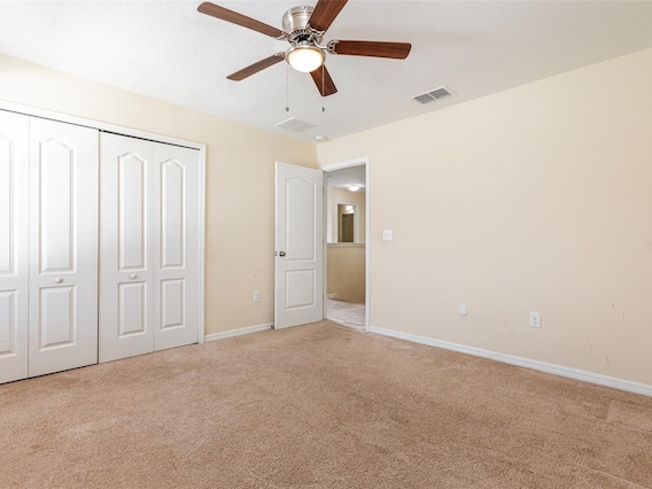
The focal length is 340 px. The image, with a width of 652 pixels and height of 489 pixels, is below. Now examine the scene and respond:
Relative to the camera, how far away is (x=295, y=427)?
6.45 feet

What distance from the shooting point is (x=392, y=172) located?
3.99 meters

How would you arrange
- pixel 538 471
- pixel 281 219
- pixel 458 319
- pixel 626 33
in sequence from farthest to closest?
pixel 281 219
pixel 458 319
pixel 626 33
pixel 538 471

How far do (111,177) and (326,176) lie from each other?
2706 millimetres

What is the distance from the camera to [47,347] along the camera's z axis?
2714mm

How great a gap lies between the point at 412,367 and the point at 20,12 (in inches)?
146

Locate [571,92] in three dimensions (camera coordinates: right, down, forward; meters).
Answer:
(1.96, -1.22, 2.77)

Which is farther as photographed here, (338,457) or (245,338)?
(245,338)

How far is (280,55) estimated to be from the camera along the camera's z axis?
2055 mm

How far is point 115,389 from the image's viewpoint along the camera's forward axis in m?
2.44

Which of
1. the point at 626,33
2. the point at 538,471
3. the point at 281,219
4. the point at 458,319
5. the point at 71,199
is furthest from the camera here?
the point at 281,219

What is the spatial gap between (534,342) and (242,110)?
3.53 m

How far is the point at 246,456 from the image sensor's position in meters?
1.70

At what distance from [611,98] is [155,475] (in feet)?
12.4

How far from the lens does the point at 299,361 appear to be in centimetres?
310

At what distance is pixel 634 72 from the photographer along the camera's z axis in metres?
2.51

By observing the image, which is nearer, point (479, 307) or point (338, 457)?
point (338, 457)

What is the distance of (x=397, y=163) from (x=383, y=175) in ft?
0.71

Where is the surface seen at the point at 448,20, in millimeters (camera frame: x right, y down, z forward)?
(760, -1395, 2136)

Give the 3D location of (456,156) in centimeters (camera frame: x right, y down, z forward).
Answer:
(131, -88, 345)

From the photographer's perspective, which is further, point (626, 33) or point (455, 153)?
point (455, 153)

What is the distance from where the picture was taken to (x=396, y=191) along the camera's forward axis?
3.95m

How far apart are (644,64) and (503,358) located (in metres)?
2.49
